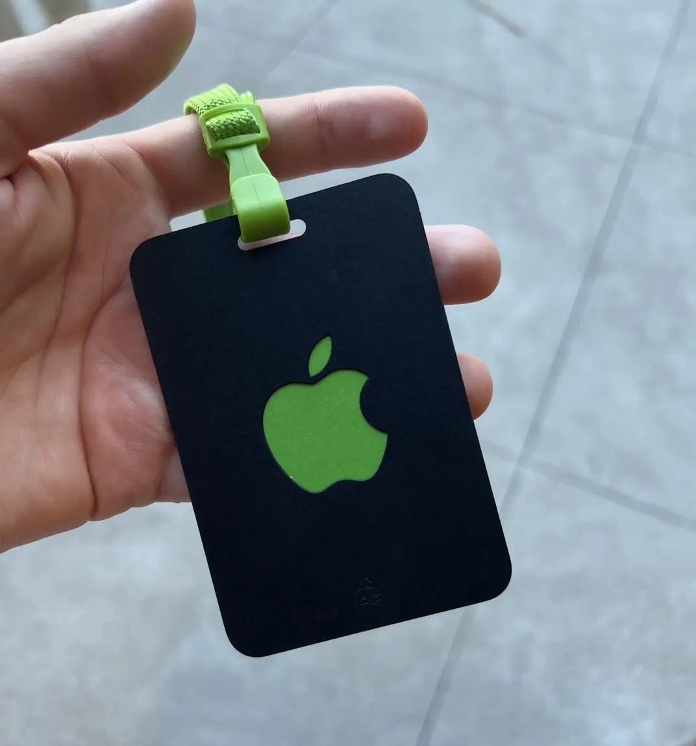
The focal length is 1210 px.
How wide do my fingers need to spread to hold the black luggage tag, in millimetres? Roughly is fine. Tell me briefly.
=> Just about 66 millimeters.
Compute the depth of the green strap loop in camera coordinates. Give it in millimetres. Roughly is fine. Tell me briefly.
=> About 293 millimeters.
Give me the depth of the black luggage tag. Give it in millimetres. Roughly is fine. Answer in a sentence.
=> That's 279 millimeters.
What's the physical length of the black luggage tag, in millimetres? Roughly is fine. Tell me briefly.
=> Probably 100 millimeters.
